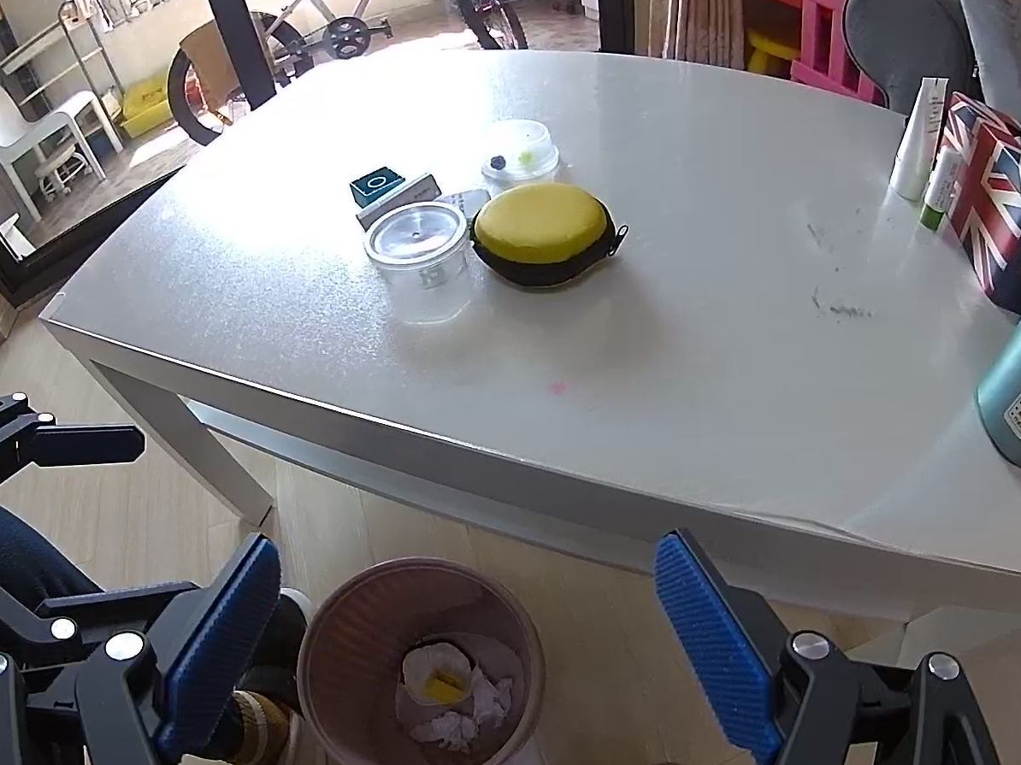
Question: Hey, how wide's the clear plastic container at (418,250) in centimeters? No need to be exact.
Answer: 5

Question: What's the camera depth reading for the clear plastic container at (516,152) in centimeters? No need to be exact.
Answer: 35

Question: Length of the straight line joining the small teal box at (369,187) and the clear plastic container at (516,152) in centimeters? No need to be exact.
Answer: 11

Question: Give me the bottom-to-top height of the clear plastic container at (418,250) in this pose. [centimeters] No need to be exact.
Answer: 2

